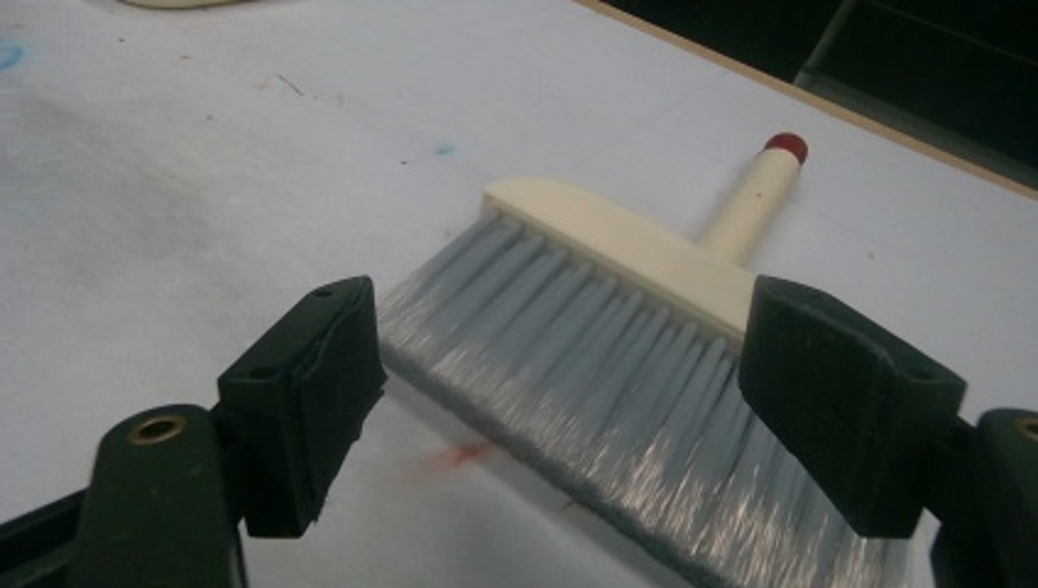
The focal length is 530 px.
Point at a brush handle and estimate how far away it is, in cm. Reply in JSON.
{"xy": [740, 224], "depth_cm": 20.9}
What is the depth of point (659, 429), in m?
0.142
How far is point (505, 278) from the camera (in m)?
0.170
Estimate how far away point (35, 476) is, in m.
0.118
